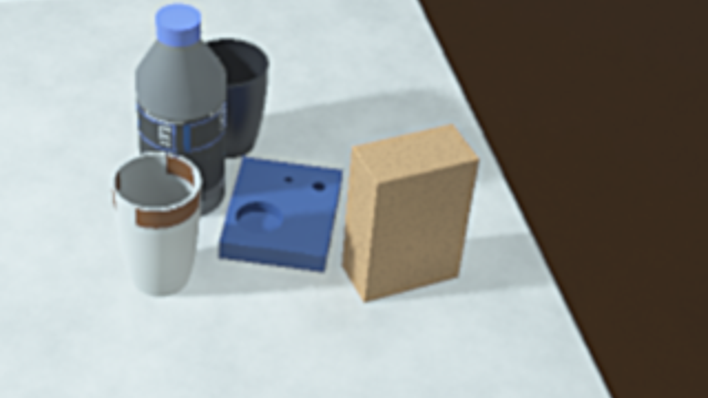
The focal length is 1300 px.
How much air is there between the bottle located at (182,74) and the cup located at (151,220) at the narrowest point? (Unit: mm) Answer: 31mm.
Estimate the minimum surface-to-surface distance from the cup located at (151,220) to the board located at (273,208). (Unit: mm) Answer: 19mm.
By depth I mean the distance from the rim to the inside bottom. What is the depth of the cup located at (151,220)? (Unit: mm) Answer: 84mm.
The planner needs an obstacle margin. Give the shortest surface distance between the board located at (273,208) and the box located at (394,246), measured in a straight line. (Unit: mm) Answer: 10mm.
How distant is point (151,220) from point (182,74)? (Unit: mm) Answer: 105mm.
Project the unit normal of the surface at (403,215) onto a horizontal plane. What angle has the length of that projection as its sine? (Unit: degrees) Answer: 90°.
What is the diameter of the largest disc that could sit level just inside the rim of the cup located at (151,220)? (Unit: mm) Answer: 53mm.
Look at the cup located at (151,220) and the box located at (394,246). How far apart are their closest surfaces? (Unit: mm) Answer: 97mm.
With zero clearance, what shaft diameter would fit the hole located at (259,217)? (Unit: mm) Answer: 34mm.
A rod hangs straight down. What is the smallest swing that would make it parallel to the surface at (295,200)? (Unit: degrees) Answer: 90°.
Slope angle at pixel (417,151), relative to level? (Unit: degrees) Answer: 0°.
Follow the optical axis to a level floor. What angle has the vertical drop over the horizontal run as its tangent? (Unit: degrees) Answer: 41°.
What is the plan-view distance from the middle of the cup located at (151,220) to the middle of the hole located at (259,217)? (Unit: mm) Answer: 80mm.
